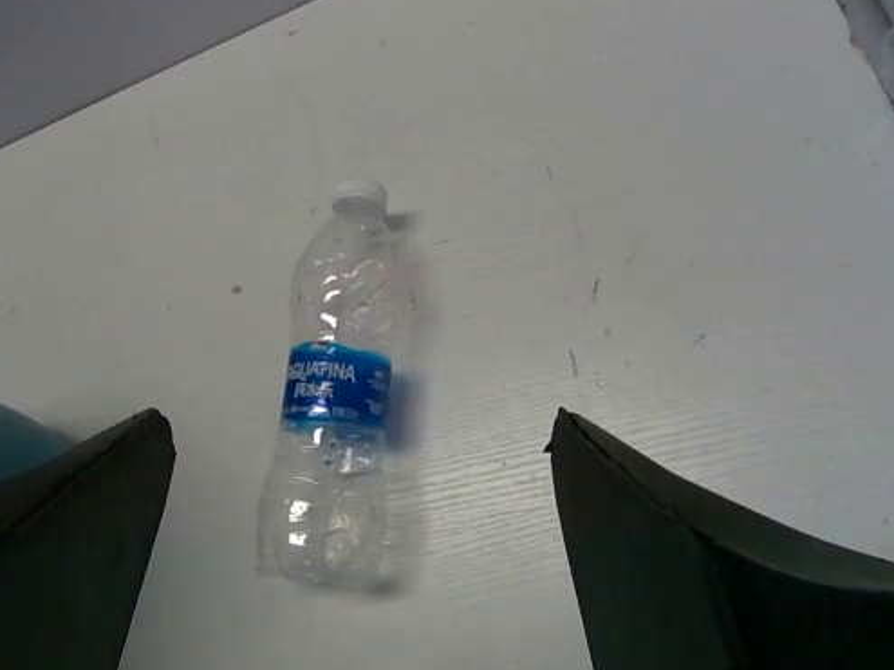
**Question:** How wide does the bottle at pixel <324, 493> measure? Report lengths in millimetres. Leave out the unit.
**Answer:** 53

**Question:** Is the label at pixel <336, 383> more than 100 mm in width? Yes or no?
**Answer:** no

**Question:** From the image, estimate how long the bottle at pixel <324, 493> really is. Report lengths in millimetres. Leave out the unit.
**Answer:** 228

**Question:** Please determine how far apart the label at pixel <336, 383> and the bottle at pixel <324, 493> are. Report lengths in millimetres. Leave out the unit.
**Answer:** 64

